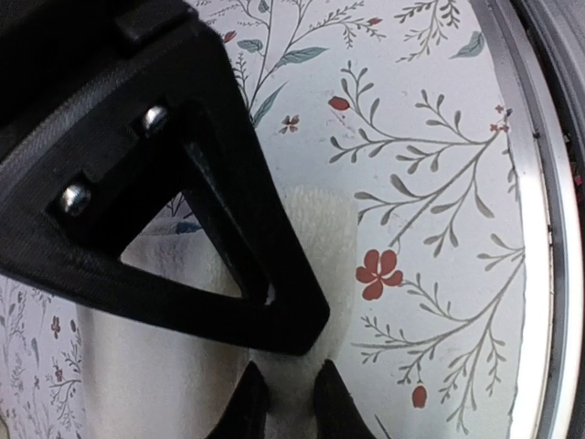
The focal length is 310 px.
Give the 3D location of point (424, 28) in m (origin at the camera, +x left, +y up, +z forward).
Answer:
(-0.071, 0.098, 0.134)

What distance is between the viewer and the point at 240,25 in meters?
0.19

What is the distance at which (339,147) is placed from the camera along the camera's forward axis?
0.13 metres

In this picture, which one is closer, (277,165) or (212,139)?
(212,139)

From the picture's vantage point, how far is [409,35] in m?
0.14

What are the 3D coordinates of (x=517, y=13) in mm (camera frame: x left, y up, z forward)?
(-142, 126, 130)

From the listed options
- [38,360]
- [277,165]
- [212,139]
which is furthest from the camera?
[38,360]

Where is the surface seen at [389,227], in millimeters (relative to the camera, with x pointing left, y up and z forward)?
(-38, -5, 114)

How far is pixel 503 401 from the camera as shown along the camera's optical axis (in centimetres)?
7.9

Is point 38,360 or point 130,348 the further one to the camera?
point 38,360

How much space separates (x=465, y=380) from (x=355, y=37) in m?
0.17

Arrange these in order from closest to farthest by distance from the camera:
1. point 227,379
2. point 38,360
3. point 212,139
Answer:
point 212,139, point 227,379, point 38,360

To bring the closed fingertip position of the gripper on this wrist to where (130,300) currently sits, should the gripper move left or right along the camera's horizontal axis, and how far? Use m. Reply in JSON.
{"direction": "left", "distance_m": 0.029}

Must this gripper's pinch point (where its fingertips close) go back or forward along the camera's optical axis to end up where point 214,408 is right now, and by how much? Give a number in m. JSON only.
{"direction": "forward", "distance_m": 0.017}

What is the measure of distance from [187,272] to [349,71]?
12.5 cm

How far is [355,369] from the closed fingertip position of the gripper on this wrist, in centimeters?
2.6

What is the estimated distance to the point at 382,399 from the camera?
96mm

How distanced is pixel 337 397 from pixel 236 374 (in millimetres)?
58

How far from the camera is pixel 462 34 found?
0.408 feet

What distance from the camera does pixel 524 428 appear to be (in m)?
0.07

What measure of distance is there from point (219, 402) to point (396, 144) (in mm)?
130

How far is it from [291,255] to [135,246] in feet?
0.39

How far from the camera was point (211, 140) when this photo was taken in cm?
6.0

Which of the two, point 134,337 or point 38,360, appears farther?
point 38,360

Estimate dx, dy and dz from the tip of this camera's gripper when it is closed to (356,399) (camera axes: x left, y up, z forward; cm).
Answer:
(-2.4, -1.6, 0.6)

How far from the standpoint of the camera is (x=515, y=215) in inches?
3.78

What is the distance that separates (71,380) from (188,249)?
0.469ft
